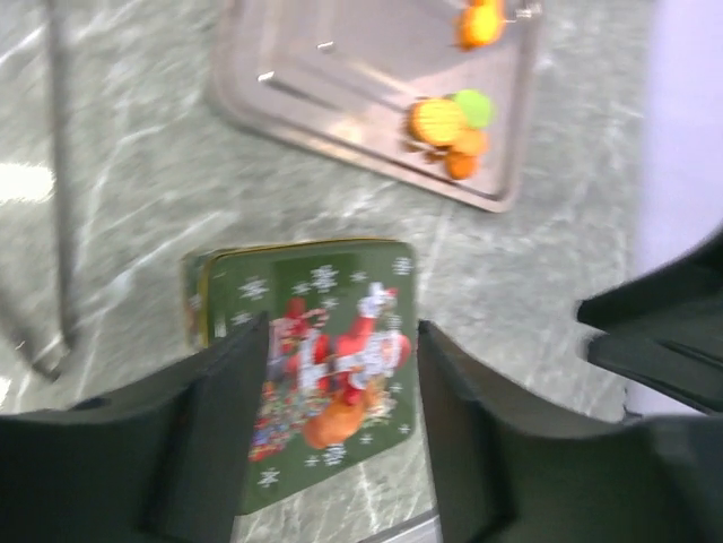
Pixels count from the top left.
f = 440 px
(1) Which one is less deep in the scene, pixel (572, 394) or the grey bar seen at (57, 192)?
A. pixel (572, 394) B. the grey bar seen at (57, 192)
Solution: B
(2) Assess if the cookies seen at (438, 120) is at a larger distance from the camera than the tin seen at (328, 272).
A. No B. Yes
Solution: B
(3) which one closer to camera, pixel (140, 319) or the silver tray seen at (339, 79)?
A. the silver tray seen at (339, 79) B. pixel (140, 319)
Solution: B
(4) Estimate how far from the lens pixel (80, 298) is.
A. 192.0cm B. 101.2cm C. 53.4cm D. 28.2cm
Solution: D
